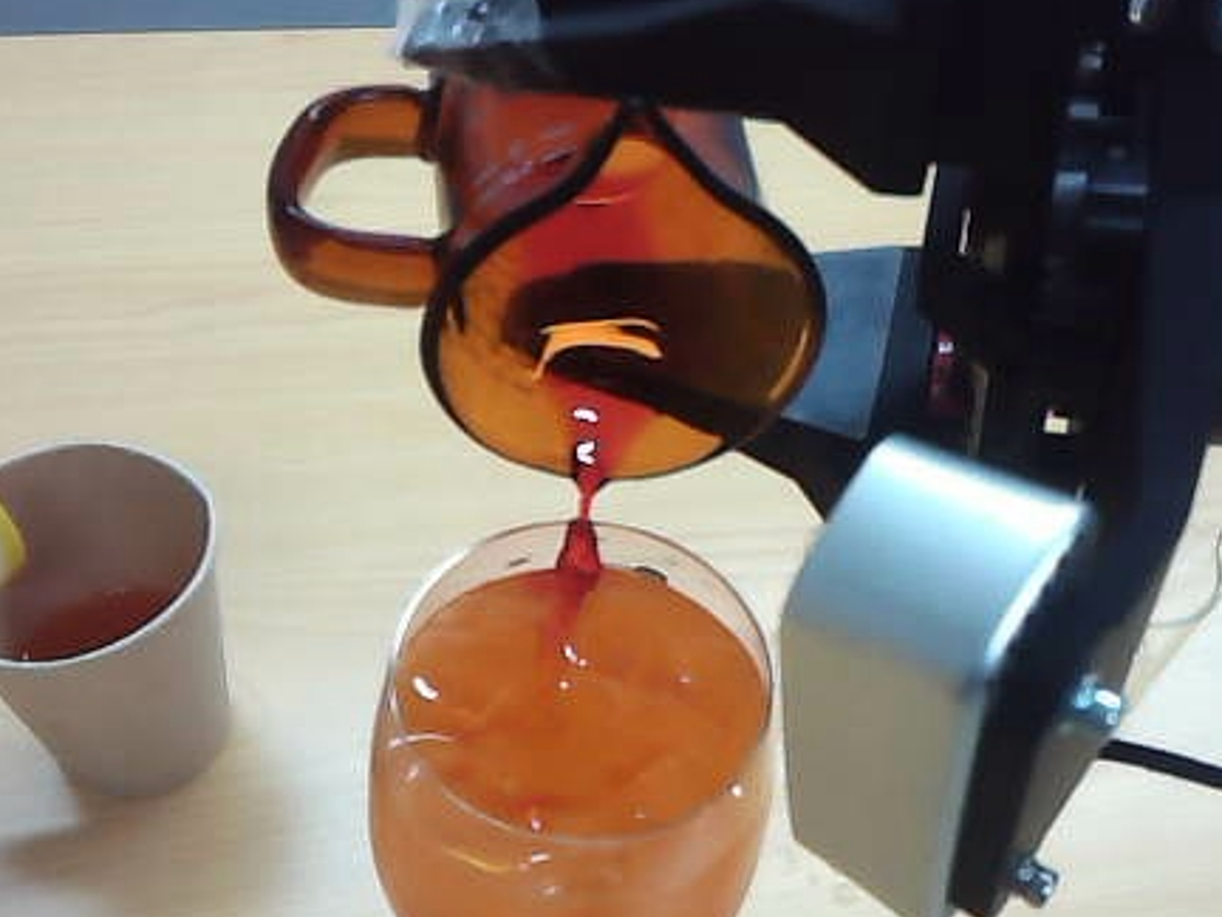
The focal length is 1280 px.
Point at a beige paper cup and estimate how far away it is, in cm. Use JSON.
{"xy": [117, 527], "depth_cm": 38.3}
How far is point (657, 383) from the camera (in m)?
0.202
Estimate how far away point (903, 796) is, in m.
0.132
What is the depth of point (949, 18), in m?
0.148
